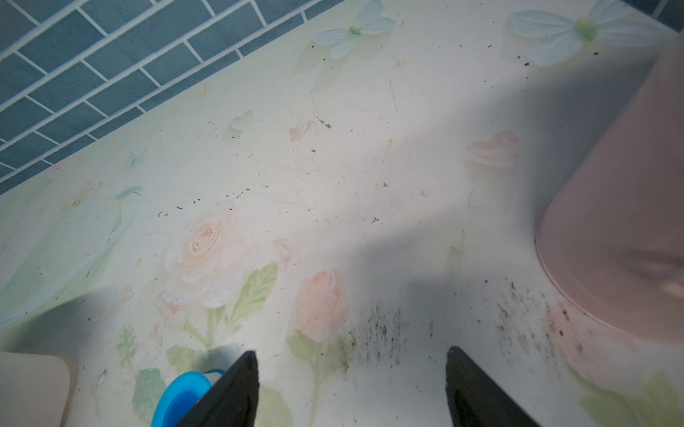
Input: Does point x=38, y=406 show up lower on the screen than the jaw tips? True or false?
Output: True.
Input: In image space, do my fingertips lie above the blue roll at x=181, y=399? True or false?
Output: True.
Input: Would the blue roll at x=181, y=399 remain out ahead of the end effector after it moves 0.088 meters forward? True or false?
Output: False.
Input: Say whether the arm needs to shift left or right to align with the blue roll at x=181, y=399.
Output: Left.
